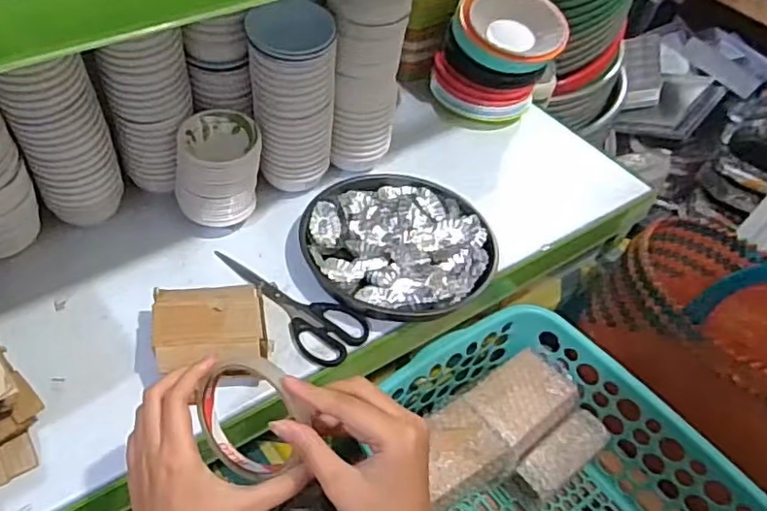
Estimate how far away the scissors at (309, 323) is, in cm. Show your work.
Opposite edges: (214, 253), (368, 340)
Real size across the line of sight ~ 18.7 cm
Size in pixels = sqrt((368 - 214)**2 + (340 - 253)**2) = 177 px
Focal length ~ 610 px
Distance = focal length * real size / size in pixels = 610 * 18.7 / 177 = 64.4 cm
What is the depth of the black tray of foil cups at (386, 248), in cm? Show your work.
Opposite edges: (299, 247), (496, 247)
Real size across the line of sight ~ 22.2 cm
Size in pixels = 496 - 299 = 197 px
Distance = focal length * real size / size in pixels = 610 * 22.2 / 197 = 68.7 cm
